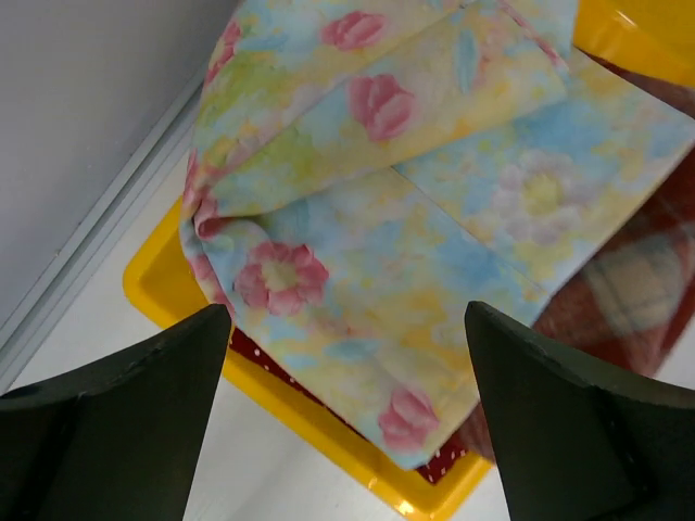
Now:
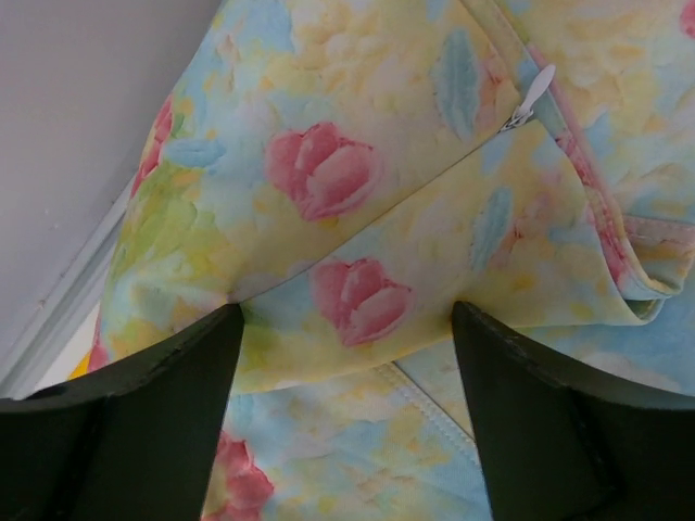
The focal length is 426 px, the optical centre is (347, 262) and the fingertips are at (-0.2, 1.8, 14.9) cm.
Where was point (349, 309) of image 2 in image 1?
[373, 112]
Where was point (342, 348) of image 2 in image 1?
[369, 144]
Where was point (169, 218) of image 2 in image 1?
[254, 76]
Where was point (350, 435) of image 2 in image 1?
[378, 232]
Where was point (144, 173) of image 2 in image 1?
[221, 64]
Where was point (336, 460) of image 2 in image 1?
[370, 251]
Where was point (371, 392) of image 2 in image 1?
[390, 200]
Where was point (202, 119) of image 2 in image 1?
[268, 24]
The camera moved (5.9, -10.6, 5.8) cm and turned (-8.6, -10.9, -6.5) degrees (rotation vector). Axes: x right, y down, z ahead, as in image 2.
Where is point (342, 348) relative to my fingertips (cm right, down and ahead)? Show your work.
Match in image 1: (369, 144)
Lens distortion: small
Without the rotation = (369, 144) rotated by (8.6, 10.9, 6.5) degrees = (474, 75)
Disparity in y = 75 - 348 = -273 px
Pixels from centre = 75 - 262 = -187 px
Depth = (focal length * move down - pixels from centre * move ahead) / disparity = (426 * (-10.6) - (-187) * 5.8) / (-273) = (-4515.6 - (-1084.6)) / (-273) = -3431 / (-273) = 12.6 cm
Right of the camera = (x - centre x) * depth / focal length = (342 - 347) * 12.6 / 426 = -0.1 cm
Down from the camera = (y - centre y) * depth / focal length = (348 - 262) * 12.6 / 426 = 2.5 cm
From the fingertips = (right, down, depth) - fingertips = (-0.1, 2.5, 12.6) - (-0.2, 1.8, 14.9) = (0.1, 0.7, -2.3) cm
Would closing now pinch that exact spot? maybe
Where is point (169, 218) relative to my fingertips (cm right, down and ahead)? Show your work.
Match in image 1: (254, 76)
Lens distortion: small
Without the rotation = (254, 76) rotated by (8.6, 10.9, 6.5) degrees = (359, -7)
Disparity in y = -7 - 218 = -225 px
Pixels from centre = -7 - 262 = -269 px
Depth = (focal length * move down - pixels from centre * move ahead) / disparity = (426 * (-10.6) - (-269) * 5.8) / (-225) = (-4515.6 - (-1560.2)) / (-225) = -2955.4 / (-225) = 13.1 cm
Right of the camera = (x - centre x) * depth / focal length = (169 - 347) * 13.1 / 426 = -5.5 cm
Down from the camera = (y - centre y) * depth / focal length = (218 - 262) * 13.1 / 426 = -1.4 cm
From the fingertips = (right, down, depth) - fingertips = (-5.5, -1.4, 13.1) - (-0.2, 1.8, 14.9) = (-5.3, -3.2, -1.8) cm
Would closing now pinch that exact spot? no
